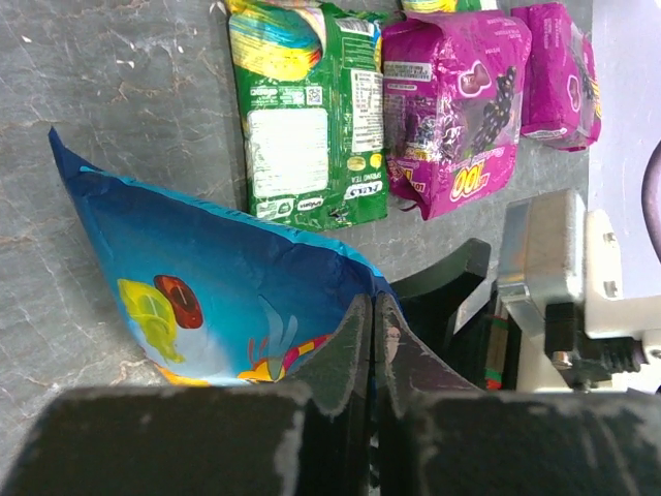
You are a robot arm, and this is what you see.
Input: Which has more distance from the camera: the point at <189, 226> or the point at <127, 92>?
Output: As for the point at <127, 92> and the point at <189, 226>, the farther away is the point at <127, 92>.
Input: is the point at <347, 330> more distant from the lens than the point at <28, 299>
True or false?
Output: False.
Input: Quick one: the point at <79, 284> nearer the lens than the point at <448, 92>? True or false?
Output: True.
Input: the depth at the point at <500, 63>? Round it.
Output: The z-distance from the camera to the point at <500, 63> is 36 centimetres.
